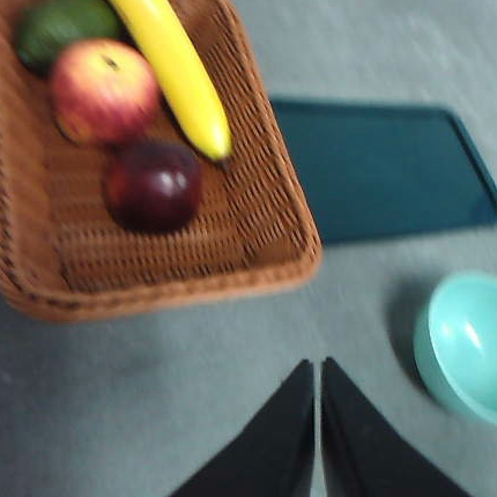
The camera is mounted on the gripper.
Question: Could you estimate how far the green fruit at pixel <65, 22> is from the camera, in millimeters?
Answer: Around 372 mm.

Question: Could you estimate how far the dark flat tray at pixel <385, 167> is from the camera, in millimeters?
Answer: Around 528 mm.

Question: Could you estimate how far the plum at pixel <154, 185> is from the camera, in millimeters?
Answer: Around 336 mm.

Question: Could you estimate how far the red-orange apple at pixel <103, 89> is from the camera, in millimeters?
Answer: Around 344 mm.

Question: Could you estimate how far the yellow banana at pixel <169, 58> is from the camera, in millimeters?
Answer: Around 401 mm.

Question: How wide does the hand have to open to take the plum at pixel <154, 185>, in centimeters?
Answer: Around 6.1 cm.

